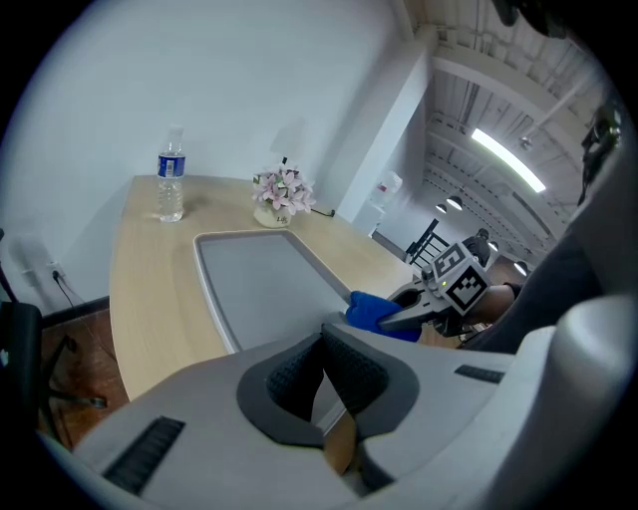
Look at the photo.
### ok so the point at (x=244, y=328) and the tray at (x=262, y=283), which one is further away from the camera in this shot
tray at (x=262, y=283)

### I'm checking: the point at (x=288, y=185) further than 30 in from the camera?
nope

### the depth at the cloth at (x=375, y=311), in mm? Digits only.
243

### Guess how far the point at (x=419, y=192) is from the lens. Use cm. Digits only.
424

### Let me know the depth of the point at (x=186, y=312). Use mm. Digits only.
172

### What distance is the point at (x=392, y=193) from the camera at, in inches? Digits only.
68

